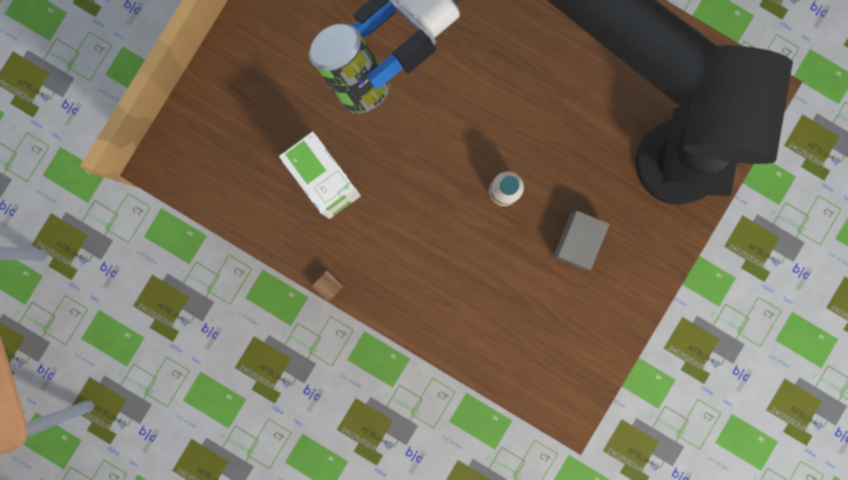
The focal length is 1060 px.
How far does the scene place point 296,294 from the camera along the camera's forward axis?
2552 mm

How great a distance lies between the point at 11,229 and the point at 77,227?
0.521 feet

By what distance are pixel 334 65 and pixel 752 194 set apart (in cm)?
150.8

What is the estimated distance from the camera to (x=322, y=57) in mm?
1383

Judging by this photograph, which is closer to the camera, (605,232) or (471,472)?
(605,232)

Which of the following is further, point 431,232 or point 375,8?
point 431,232

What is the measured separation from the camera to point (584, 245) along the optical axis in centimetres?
170.8

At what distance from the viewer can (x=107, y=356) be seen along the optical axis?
2544mm

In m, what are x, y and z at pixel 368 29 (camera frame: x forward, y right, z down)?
(1.458, -0.076, -0.290)

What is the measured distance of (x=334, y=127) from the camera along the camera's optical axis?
1.78 m

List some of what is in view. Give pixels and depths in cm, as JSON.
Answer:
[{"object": "bottle", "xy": [506, 188], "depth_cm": 166.3}, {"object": "block", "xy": [581, 240], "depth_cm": 170.8}]

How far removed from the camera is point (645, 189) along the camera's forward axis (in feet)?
5.82

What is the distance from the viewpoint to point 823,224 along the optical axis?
2564mm

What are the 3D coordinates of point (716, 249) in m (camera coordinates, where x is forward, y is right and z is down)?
(2.560, 0.707, 0.023)

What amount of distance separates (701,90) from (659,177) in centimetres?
52.2

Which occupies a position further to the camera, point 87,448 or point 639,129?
point 87,448

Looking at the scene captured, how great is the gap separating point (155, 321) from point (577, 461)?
1068 millimetres

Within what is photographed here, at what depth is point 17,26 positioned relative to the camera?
257.1cm
